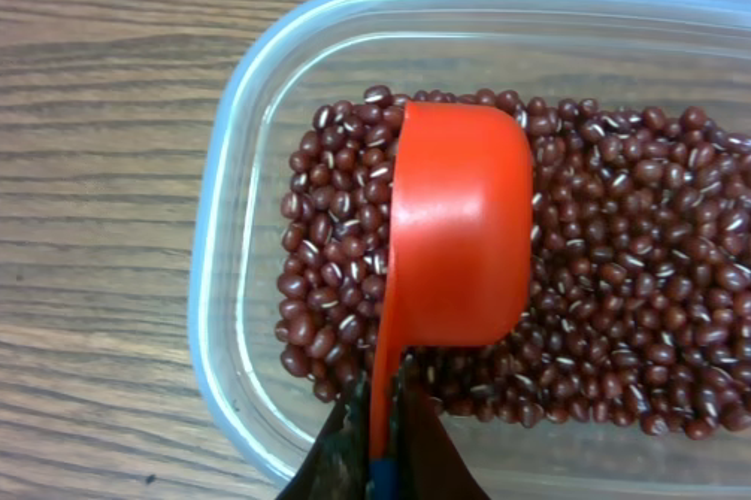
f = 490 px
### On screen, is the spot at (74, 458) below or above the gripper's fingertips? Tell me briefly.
In the camera image, the spot at (74, 458) is below the gripper's fingertips.

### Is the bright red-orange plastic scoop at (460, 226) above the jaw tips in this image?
Yes.

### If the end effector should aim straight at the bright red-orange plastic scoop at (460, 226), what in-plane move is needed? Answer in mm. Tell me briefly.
The move is 13 millimetres right and 31 millimetres up.

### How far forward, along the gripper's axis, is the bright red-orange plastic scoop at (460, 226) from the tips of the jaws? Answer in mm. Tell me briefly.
Around 17 millimetres forward.

